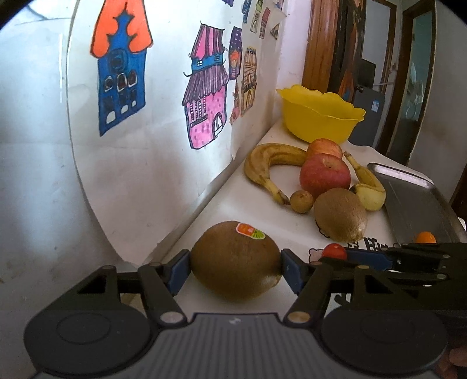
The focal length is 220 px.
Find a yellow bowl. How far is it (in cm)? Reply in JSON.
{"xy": [313, 115], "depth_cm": 38.9}
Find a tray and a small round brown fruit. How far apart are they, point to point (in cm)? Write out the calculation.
Tray: pixel (416, 205), depth ≈ 30.0 cm
Small round brown fruit: pixel (302, 201), depth ≈ 24.0 cm
Gap in the image plane ≈ 26.1 cm
Depth gap = 30.0 − 24.0 = 6.0 cm
Distance = √(gap in the image plane² + depth gap²) = √(26.1² + 6.0²) = 26.8 cm
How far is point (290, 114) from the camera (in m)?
0.439
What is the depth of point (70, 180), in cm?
7.6
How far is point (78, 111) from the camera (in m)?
0.069
